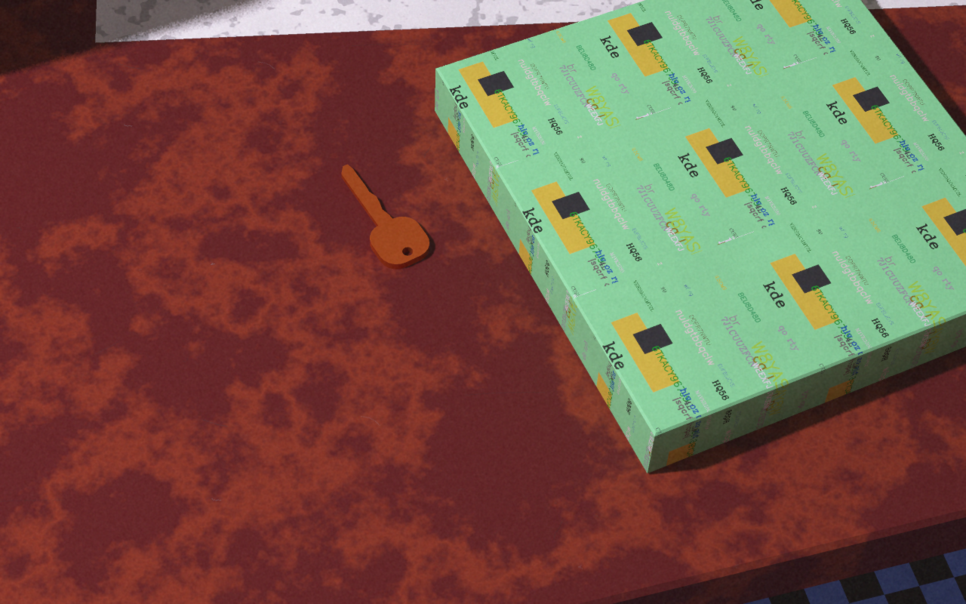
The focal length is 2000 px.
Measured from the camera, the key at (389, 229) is 742 mm away.
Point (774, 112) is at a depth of 751 mm.
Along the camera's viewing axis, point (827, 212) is 724 mm out.
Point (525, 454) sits 692 mm from the camera.
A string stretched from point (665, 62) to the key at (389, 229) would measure 125 mm.
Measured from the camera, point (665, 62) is 763 mm away.
